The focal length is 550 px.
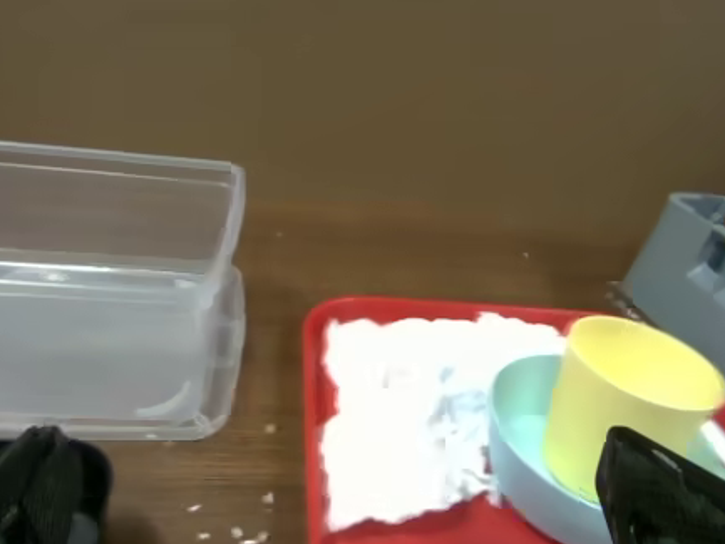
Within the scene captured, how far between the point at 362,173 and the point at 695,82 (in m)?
0.381

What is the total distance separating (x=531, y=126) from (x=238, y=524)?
50.8cm

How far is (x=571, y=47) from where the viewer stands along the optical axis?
1.863ft

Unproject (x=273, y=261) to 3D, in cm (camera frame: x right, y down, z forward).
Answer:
(-8.2, -0.9, 50.0)

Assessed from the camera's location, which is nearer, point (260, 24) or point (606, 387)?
point (606, 387)

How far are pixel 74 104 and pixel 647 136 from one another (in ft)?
2.049

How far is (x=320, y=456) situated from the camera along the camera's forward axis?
1.011 ft

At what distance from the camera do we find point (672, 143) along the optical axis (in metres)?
0.641

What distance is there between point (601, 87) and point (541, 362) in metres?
0.388

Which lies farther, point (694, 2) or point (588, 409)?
point (694, 2)

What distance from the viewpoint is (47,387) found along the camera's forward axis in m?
0.296

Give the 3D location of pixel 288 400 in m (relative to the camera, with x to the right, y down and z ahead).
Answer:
(-0.048, 0.083, 0.349)

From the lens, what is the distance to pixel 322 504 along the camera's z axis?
0.932ft

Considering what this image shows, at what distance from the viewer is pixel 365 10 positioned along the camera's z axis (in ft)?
1.713

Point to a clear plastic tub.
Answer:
(2, 295)

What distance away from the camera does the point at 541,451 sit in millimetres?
328

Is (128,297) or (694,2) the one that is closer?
(128,297)

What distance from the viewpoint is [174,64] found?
0.523 metres
